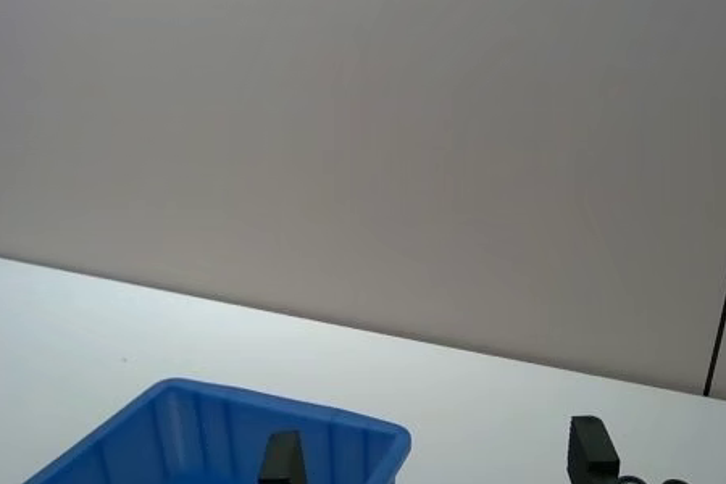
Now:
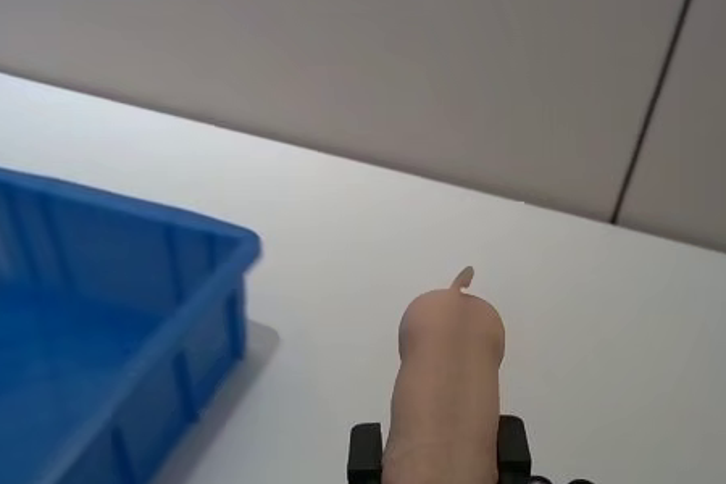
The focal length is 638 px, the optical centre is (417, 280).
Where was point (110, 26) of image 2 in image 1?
[249, 247]
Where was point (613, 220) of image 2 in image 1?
[706, 392]
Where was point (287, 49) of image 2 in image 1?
[400, 258]
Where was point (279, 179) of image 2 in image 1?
[397, 371]
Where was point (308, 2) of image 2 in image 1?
[418, 221]
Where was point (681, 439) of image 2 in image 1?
out of view
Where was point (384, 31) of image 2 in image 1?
[484, 240]
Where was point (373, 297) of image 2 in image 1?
[497, 479]
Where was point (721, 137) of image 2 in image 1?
out of view
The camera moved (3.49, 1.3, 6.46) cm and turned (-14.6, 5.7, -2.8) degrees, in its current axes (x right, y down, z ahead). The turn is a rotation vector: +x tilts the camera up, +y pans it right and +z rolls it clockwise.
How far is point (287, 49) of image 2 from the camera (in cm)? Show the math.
Same point in image 1: (400, 258)
Lens distortion: small
Without the rotation = (400, 258) rotated by (14.6, -5.7, 2.8) degrees = (339, 87)
Shift in x = 339 - 287 = 52 px
Pixels from centre = 339 - 417 = -78 px
Depth = (focal length * move right - pixels from centre * move ahead) / shift = (638 * 3.49 - (-78) * 6.46) / 52 = (2226.62 - (-503.88)) / 52 = 2730.5 / 52 = 52.5 cm
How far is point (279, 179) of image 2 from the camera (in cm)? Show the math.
Same point in image 1: (397, 371)
Lens distortion: small
Without the rotation = (397, 371) rotated by (14.6, -5.7, 2.8) degrees = (332, 205)
Shift in x = 332 - 279 = 53 px
Pixels from centre = 332 - 417 = -85 px
Depth = (focal length * move right - pixels from centre * move ahead) / shift = (638 * 3.49 - (-85) * 6.46) / 53 = (2226.62 - (-549.1)) / 53 = 2775.72 / 53 = 52.4 cm
